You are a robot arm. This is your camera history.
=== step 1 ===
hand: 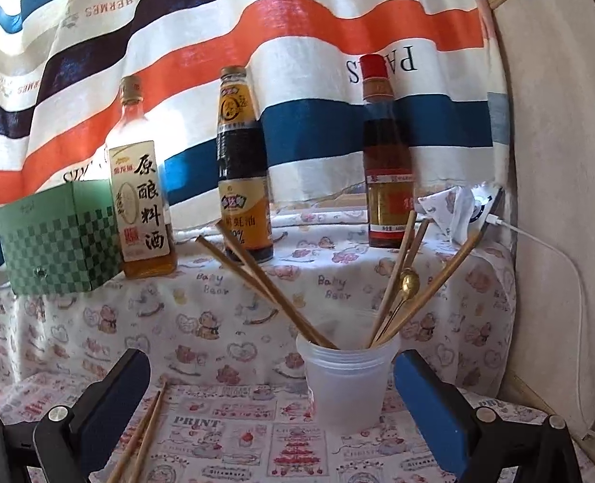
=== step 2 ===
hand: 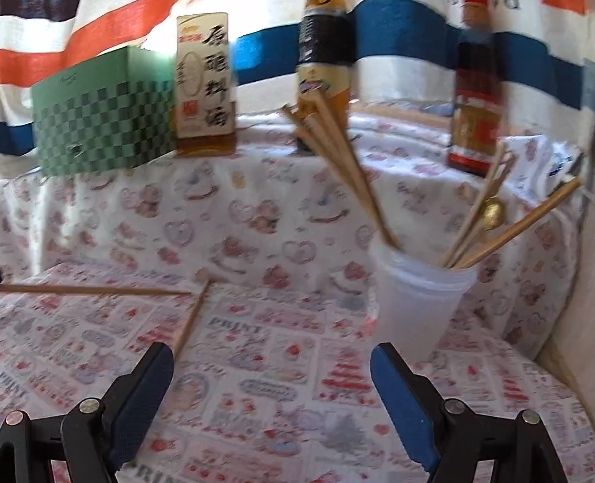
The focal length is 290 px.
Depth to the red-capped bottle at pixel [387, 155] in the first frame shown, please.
Estimated at 33 cm.
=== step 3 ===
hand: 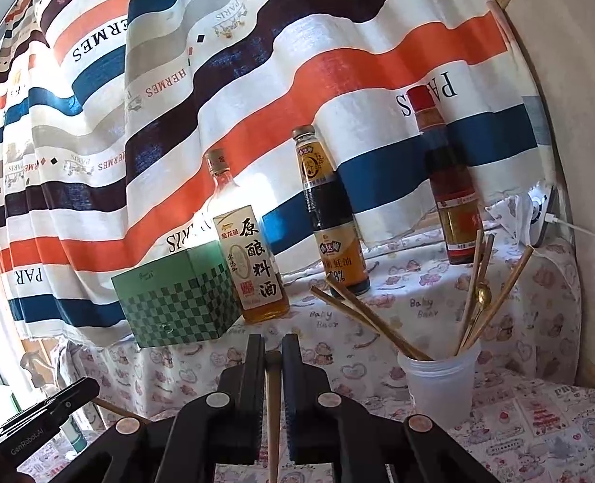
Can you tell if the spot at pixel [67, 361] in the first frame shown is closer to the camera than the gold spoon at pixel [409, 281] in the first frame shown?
no
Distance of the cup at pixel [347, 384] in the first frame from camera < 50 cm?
yes
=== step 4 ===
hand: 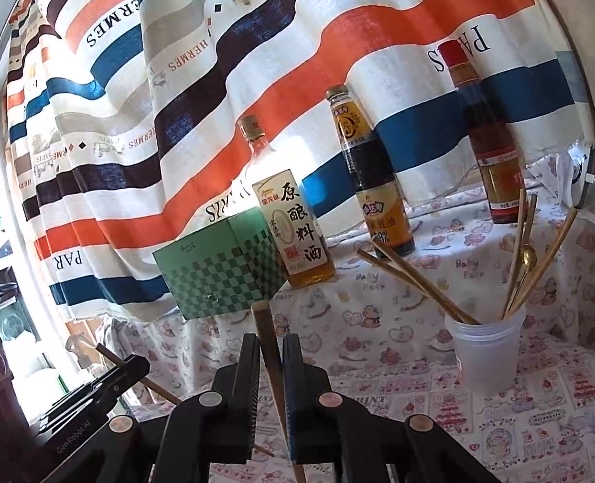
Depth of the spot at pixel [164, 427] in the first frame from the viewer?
It's roughly 24 cm from the lens.
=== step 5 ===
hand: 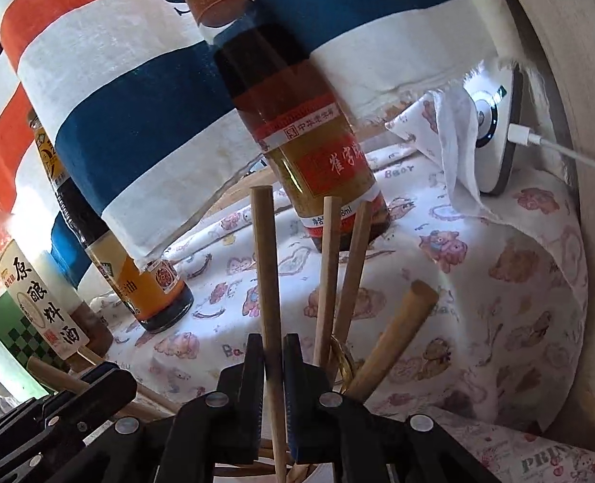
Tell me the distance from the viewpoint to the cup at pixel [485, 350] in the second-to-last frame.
The camera is 23 cm from the cup at pixel [485, 350] in the second-to-last frame.
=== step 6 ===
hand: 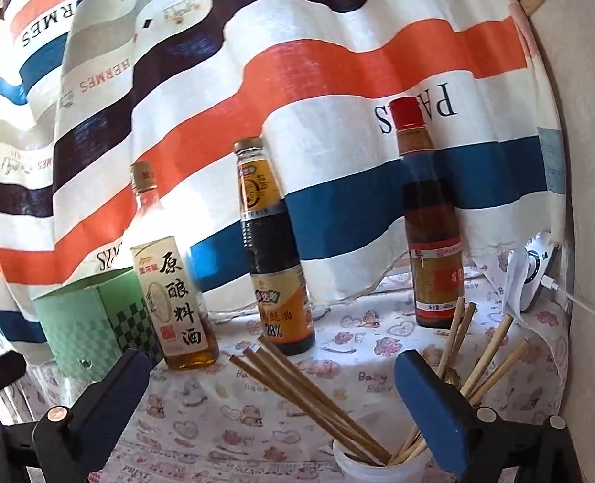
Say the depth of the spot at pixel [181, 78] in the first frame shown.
It's roughly 32 cm from the lens.
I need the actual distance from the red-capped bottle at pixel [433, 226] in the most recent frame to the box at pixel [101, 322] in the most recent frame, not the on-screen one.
Close to 38 cm.
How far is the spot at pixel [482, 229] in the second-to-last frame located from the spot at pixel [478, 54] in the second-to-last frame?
It comes to 12 cm.
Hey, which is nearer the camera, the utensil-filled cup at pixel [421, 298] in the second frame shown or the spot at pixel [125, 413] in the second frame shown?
the spot at pixel [125, 413] in the second frame shown
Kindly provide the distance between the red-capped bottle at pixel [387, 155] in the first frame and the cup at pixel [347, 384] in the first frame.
Estimated: 26 cm.
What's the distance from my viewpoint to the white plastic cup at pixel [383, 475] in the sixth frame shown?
17 cm.
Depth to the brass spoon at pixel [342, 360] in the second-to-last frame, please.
The camera is 13 cm from the brass spoon at pixel [342, 360] in the second-to-last frame.
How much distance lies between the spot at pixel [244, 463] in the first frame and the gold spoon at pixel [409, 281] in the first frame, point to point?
Looks like 22 cm.
